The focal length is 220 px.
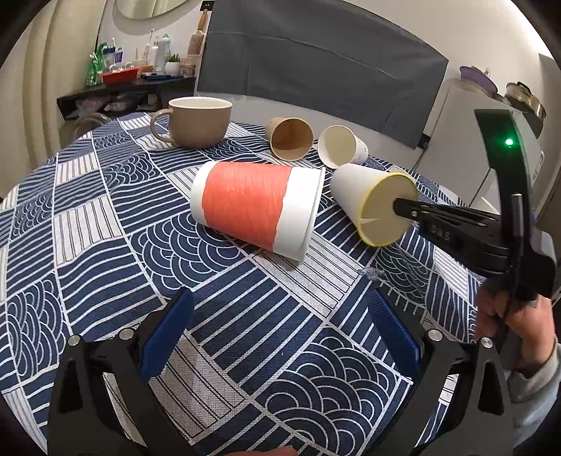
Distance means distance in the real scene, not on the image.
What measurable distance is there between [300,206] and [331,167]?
250mm

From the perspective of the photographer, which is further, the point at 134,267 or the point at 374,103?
the point at 374,103

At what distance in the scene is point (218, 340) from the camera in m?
0.112

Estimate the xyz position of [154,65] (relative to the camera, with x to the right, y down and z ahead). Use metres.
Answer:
(-0.576, -0.751, 0.652)

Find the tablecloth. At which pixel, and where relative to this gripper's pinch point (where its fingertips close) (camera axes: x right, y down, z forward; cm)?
[245,316], offset (-2.2, 2.1, -0.1)

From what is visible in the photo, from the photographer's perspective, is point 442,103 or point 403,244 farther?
point 442,103

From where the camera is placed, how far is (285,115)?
2.979ft

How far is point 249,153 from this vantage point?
12.57 inches

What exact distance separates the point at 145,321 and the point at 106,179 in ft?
0.712

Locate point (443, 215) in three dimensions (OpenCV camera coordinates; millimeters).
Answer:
(118, -9, 123)

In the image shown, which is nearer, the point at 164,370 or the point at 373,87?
the point at 164,370

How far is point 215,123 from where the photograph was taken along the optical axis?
0.273 meters

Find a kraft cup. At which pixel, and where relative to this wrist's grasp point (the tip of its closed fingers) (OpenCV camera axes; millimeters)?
(289, 139), offset (17, -185, 210)

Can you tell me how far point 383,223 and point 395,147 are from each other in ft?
3.396

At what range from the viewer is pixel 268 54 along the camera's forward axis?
2.345 feet

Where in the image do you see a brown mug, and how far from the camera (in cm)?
[196,121], 25.4 cm

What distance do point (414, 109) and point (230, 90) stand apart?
931 mm

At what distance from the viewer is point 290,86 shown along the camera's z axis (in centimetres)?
81.5

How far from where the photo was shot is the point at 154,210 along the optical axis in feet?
0.585

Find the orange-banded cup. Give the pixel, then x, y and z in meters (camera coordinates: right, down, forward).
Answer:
(256, 207), at (-0.015, -0.014, 0.138)

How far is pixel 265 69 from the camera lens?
0.763 m
